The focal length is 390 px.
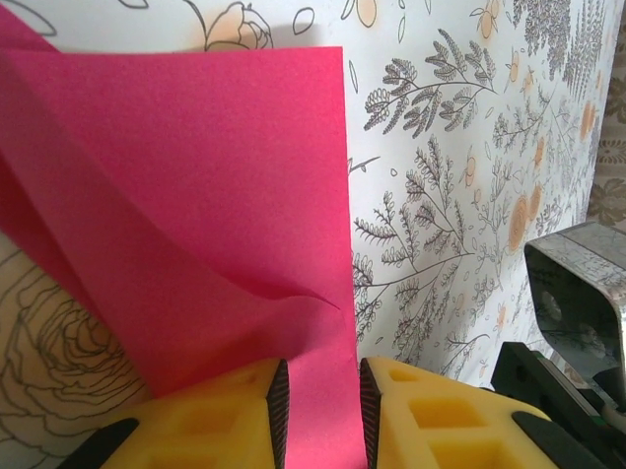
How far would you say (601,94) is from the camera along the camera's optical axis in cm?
43.5

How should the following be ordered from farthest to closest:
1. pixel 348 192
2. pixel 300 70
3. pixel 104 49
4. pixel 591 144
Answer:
pixel 591 144 → pixel 348 192 → pixel 300 70 → pixel 104 49

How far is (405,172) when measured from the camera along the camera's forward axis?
13.3 centimetres

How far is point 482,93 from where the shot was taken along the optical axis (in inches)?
6.79

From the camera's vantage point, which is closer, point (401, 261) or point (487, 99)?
point (401, 261)

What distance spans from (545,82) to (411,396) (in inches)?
10.28

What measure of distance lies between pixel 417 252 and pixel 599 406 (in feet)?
0.283

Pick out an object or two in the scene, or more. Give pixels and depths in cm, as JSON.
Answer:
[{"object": "paper", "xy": [195, 214], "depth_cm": 7.3}]

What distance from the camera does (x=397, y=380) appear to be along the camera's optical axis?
0.247ft

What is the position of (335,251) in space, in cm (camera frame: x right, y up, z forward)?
(0.6, -0.5, 10.4)

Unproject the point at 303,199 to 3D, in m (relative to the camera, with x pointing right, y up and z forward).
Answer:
(-0.002, 0.008, 0.092)

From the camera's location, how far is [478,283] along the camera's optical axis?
0.709 feet

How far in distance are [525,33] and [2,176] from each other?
0.239m

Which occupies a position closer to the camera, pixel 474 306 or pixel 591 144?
pixel 474 306

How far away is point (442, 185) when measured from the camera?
15.7cm

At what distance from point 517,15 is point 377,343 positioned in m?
0.175

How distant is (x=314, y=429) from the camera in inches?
4.30

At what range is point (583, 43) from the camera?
315 millimetres
